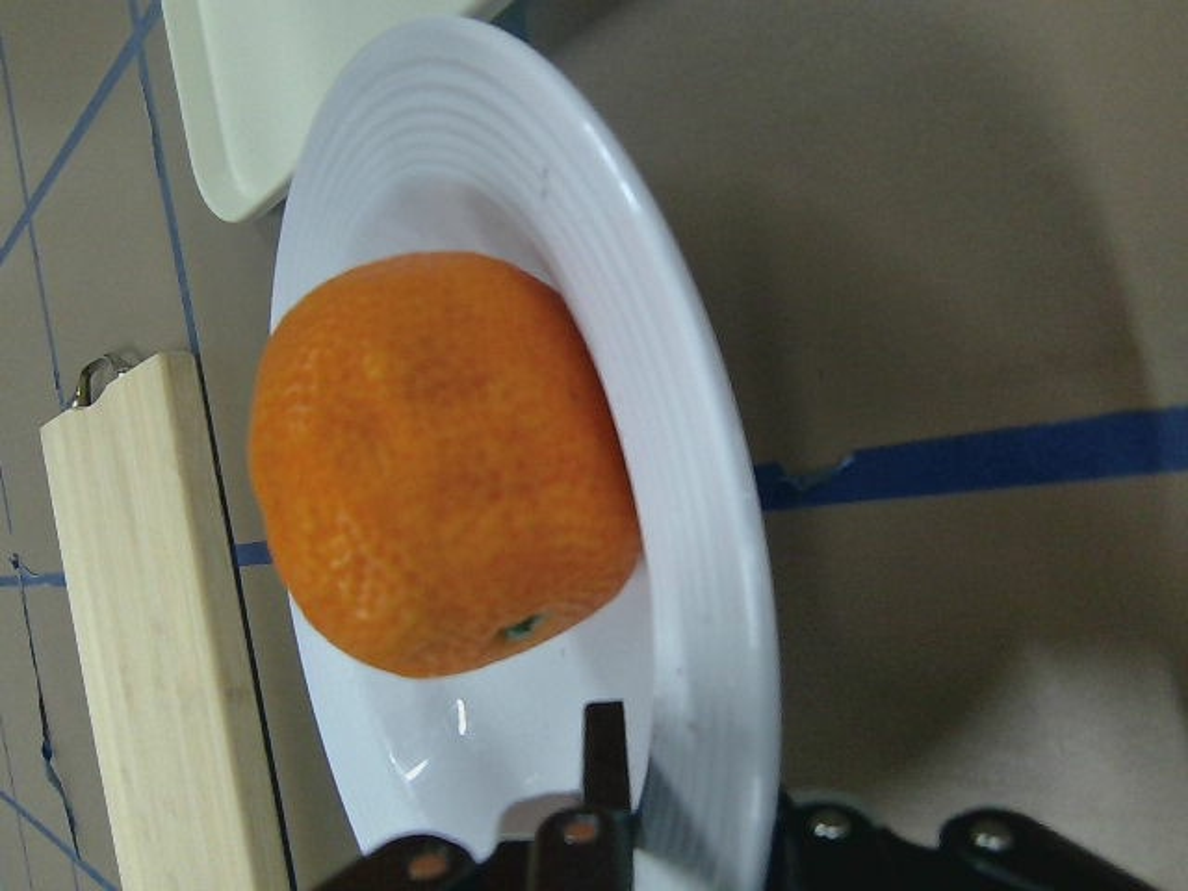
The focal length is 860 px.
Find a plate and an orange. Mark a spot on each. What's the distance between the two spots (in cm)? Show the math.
Plate: at (451, 143), depth ~ 16.0 cm
Orange: at (439, 474), depth ~ 12.8 cm
Gap across the image ~ 6.0 cm
Depth gap = 16.0 - 12.8 = 3.2 cm
Straight-line distance = sqrt(gap across the image**2 + depth gap**2) = sqrt(6.0**2 + 3.2**2) = 6.8 cm
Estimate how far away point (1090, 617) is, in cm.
13.4
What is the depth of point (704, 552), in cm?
10.8
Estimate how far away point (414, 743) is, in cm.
23.2
